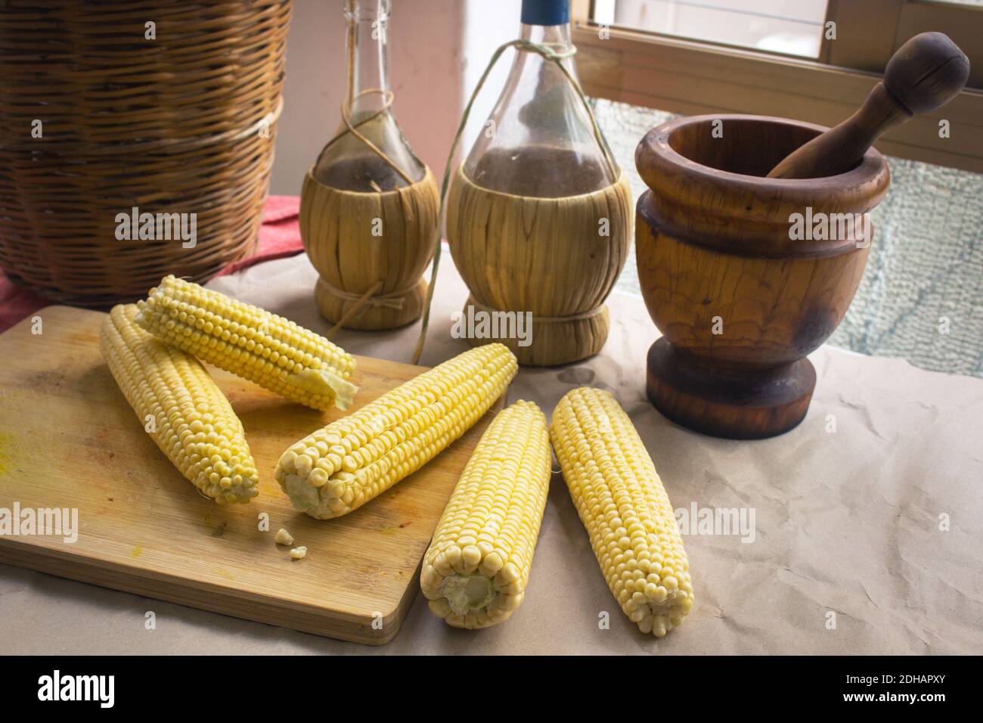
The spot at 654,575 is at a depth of 662 millimeters.
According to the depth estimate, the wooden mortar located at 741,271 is 753 millimeters from the camera.
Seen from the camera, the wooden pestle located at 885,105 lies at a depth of 743 millimeters.
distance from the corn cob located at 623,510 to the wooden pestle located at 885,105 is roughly 257 millimeters
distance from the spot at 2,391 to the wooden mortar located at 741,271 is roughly 423 millimeters
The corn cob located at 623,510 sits 694 millimeters from the camera.
